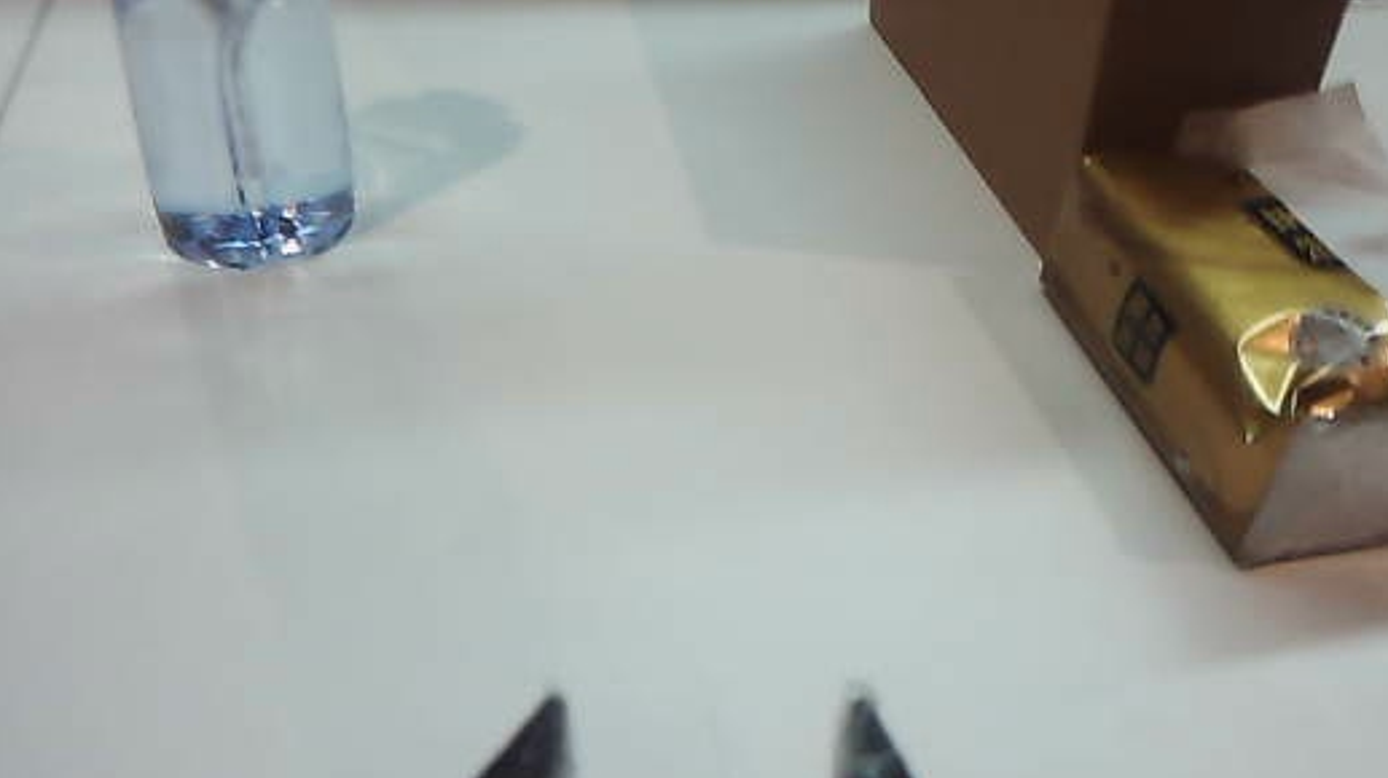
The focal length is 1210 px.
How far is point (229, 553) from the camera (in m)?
0.310
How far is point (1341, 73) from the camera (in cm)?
64.2
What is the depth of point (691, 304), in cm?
41.7
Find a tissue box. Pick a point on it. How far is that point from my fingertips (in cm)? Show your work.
Where the fingertips would meet: at (706, 746), depth ~ 9.5 cm
Tissue box: at (1295, 403), depth ~ 32.1 cm
Ahead = object depth - fingertip depth = 32.1 - 9.5 = 22.6 cm
Right of the fingertips ~ 13.3 cm
Down from the fingertips ~ 0.0 cm
Straight-line distance = sqrt(ahead**2 + right**2 + down**2) = sqrt(22.6**2 + 13.3**2 + 0.0**2) = 26.2 cm
